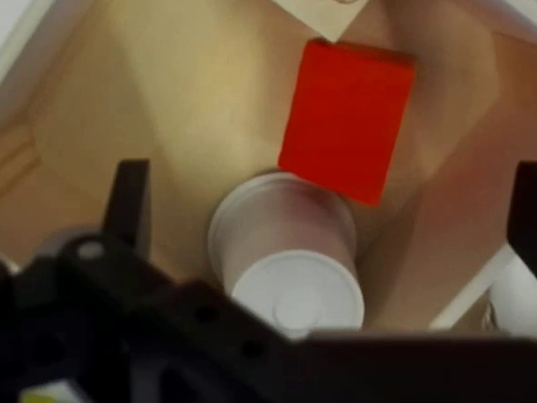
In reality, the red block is 31 mm wide.
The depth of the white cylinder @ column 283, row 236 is 192 mm.
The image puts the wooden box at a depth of 223 mm.
